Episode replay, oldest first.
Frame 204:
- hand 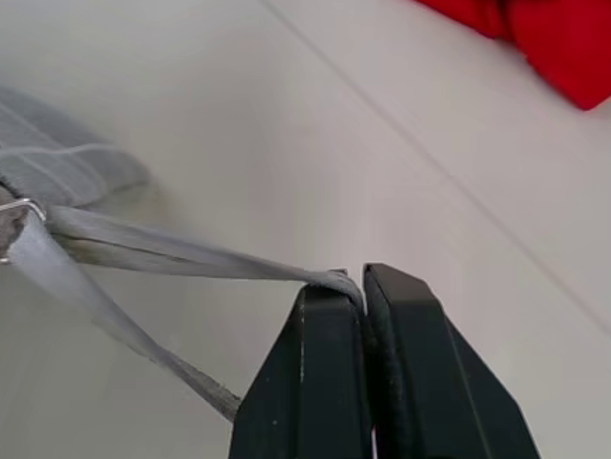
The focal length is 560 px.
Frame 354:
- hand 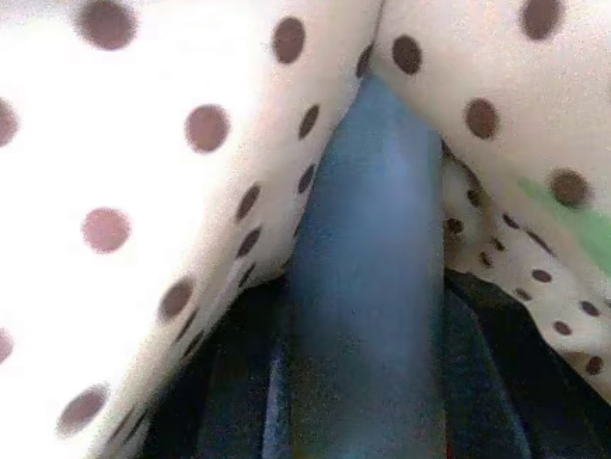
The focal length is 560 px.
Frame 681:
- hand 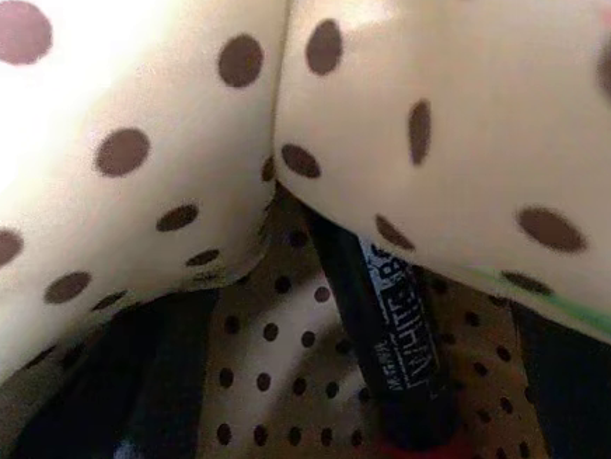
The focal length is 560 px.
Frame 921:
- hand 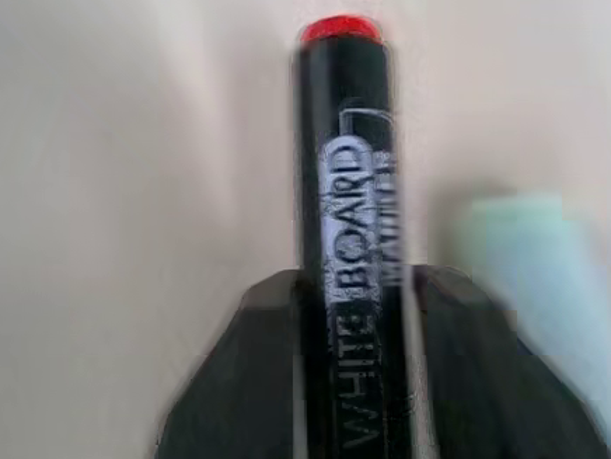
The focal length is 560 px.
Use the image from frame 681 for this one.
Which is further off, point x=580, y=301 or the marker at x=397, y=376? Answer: marker at x=397, y=376
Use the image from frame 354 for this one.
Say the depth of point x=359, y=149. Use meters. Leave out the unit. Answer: 0.074
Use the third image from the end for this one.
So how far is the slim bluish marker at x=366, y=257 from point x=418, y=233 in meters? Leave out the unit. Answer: 0.008
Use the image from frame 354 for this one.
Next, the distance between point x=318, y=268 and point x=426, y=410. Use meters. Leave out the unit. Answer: 0.027
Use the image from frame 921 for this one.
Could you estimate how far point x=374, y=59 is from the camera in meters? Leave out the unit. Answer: 0.097
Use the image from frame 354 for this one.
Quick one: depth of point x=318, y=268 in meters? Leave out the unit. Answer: 0.081
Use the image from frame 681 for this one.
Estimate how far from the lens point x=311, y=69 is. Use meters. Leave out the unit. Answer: 0.061
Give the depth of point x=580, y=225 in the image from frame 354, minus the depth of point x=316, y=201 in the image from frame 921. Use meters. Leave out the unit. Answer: -0.030
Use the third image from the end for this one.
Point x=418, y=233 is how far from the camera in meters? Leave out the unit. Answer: 0.077
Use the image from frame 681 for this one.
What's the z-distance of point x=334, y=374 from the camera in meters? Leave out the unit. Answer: 0.129
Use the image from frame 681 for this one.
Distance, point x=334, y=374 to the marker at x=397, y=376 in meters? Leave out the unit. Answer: 0.022
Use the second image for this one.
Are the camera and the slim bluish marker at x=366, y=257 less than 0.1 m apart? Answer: yep
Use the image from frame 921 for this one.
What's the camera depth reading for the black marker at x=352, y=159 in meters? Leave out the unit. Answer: 0.091
